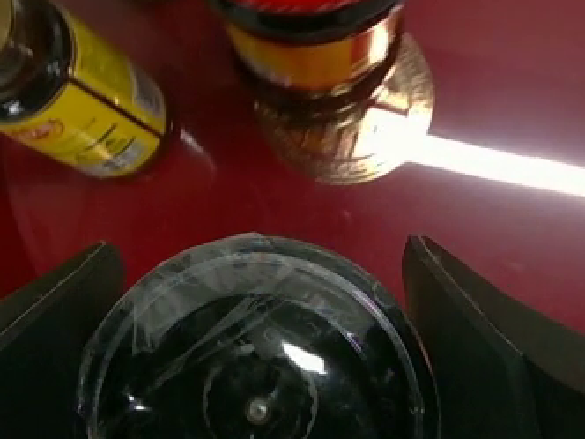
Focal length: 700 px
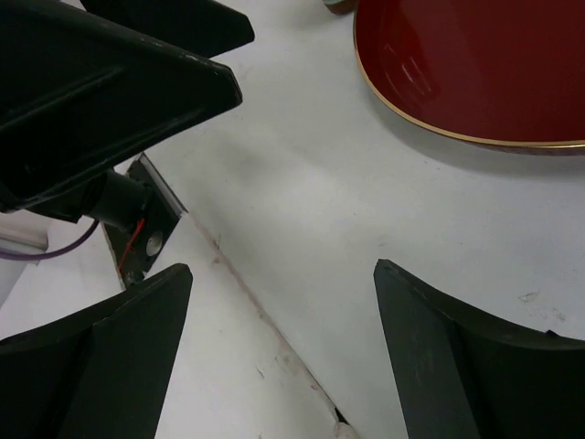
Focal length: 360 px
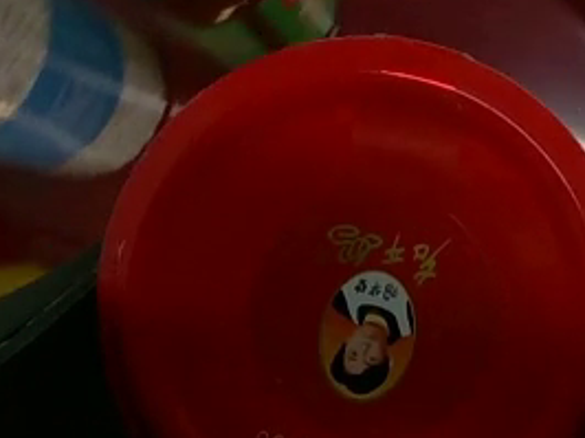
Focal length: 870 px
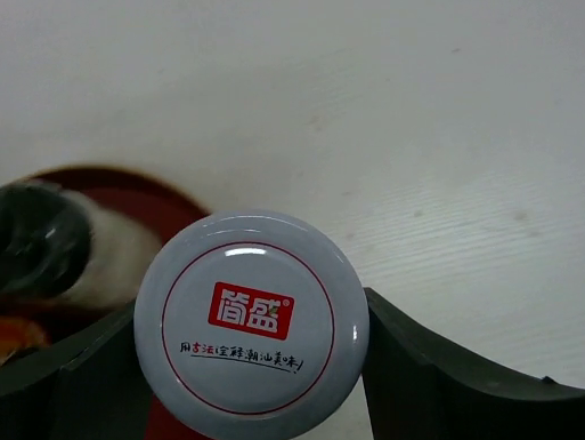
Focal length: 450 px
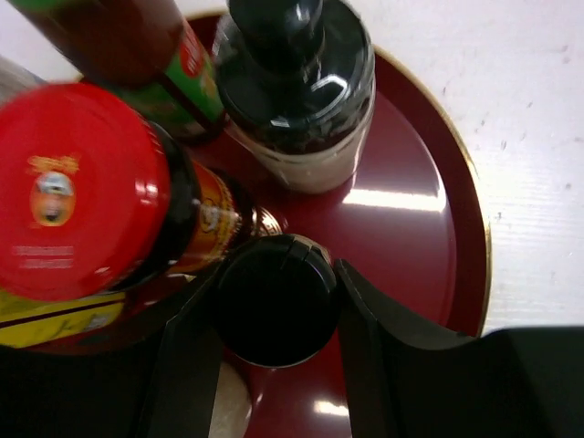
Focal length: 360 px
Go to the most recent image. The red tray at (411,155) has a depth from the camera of 22.5 cm.
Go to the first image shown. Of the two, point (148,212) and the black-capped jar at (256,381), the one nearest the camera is the black-capped jar at (256,381).
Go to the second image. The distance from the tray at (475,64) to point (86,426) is 26.3 cm.
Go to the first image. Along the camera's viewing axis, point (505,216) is 26.7 cm out.
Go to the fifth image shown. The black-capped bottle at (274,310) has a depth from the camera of 10.8 cm.
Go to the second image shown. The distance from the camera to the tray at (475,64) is 22.6 cm.
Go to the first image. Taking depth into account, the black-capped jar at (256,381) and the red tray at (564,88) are 20.8 cm apart.
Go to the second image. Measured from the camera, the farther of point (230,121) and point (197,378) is point (230,121).
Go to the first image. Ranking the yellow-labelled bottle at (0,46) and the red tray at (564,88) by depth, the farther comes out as the red tray.
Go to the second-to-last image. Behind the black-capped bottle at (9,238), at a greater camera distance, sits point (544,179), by 9.0 cm.
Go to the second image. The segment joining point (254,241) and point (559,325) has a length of 21.7 cm.
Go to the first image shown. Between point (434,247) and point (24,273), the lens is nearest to point (434,247).
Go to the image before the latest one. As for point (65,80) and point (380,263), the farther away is point (65,80).
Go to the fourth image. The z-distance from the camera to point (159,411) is 28.7 cm.
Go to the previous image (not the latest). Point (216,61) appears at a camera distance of 34.6 cm.
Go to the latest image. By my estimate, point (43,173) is 10.3 cm from the camera.
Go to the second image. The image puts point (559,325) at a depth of 16.1 cm.
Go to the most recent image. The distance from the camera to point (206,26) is 22.8 cm.
